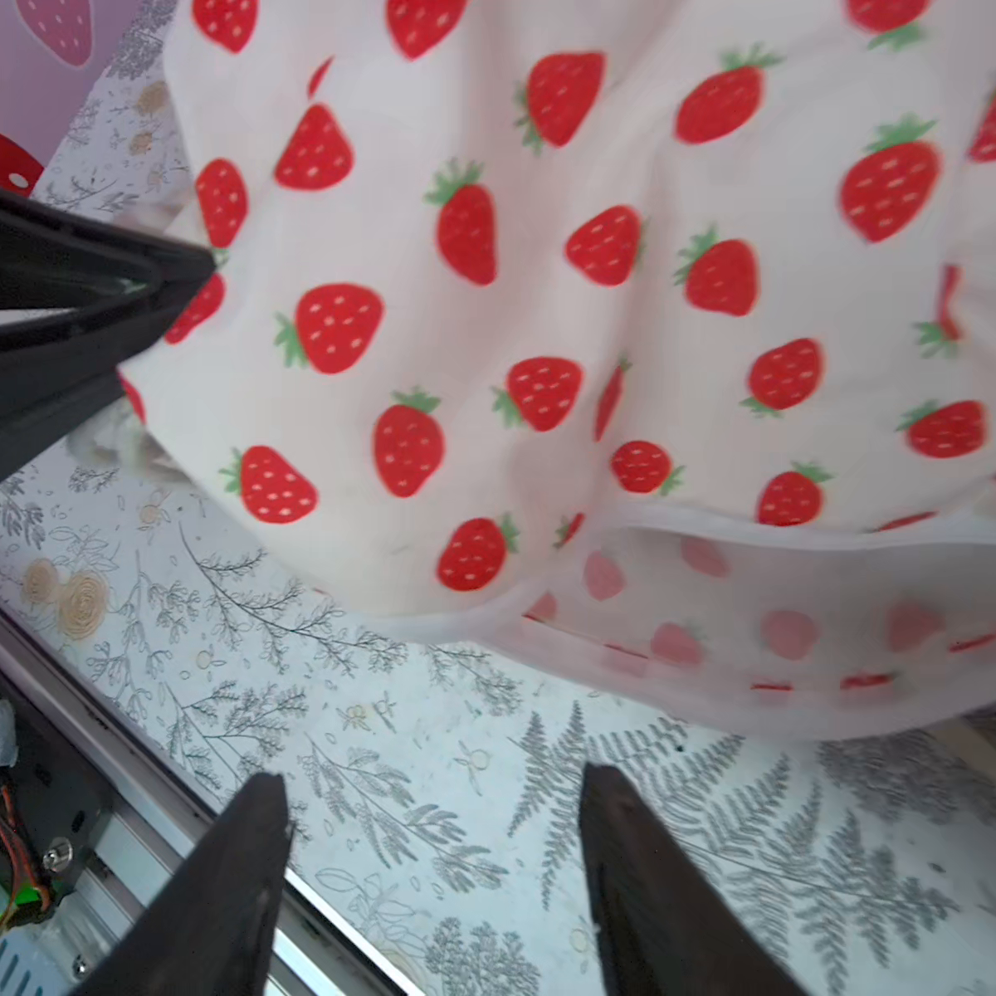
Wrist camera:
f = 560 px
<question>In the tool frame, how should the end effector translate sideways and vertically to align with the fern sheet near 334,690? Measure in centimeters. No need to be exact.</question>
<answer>It's 5 cm to the left and 12 cm down.</answer>
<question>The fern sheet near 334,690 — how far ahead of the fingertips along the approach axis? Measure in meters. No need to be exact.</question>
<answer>Around 0.15 m to go.</answer>
